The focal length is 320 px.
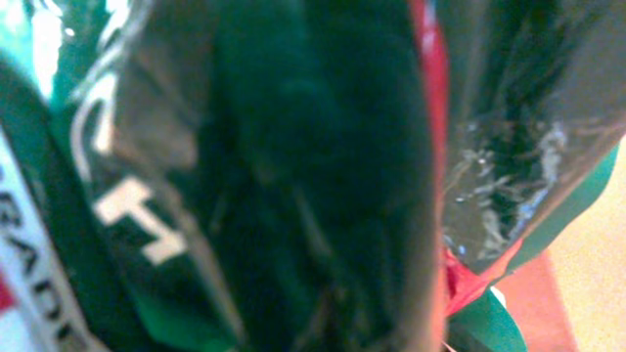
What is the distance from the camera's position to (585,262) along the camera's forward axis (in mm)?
587

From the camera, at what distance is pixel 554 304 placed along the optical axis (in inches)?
24.09

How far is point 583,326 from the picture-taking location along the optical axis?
57.3 centimetres

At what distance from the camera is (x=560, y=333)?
0.583 m

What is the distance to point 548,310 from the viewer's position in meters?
0.603

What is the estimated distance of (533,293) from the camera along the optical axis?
2.025 feet

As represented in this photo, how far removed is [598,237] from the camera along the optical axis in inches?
22.45

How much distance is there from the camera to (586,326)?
567mm
